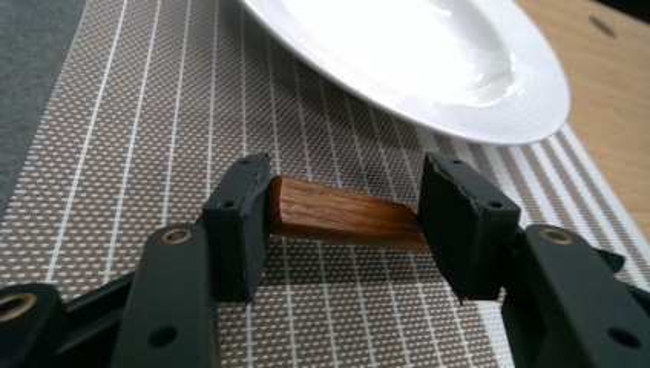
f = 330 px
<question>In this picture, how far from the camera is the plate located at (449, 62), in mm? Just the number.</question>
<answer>212</answer>
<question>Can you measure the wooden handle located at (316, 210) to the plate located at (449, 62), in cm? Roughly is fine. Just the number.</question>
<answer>17</answer>
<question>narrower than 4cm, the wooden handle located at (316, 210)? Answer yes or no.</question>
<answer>Yes.</answer>
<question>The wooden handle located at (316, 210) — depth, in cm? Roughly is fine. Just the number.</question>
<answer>9</answer>
